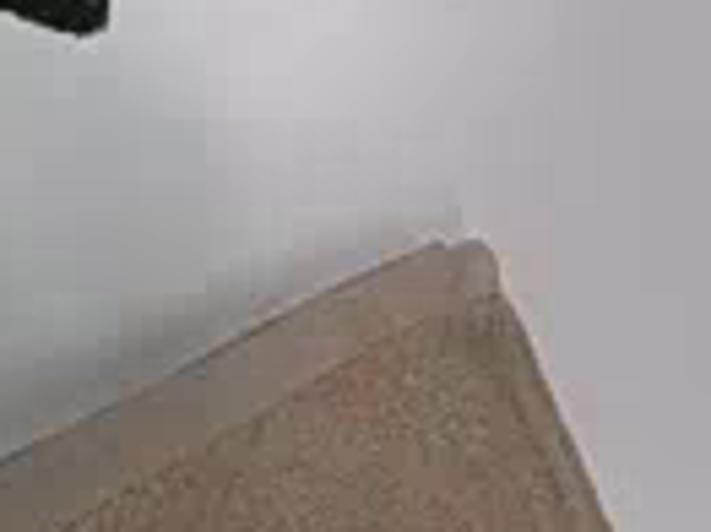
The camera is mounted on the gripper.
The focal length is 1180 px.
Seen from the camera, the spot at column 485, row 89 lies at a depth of 0.33 m.
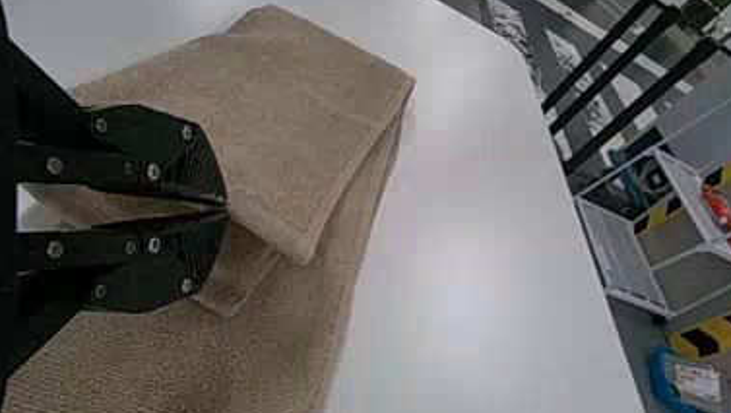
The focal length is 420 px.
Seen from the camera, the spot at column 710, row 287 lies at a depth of 1.76 m.
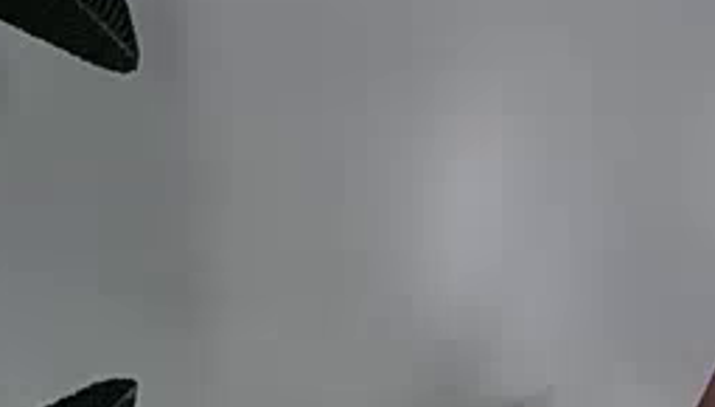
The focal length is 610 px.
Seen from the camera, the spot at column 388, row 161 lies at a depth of 0.28 m.
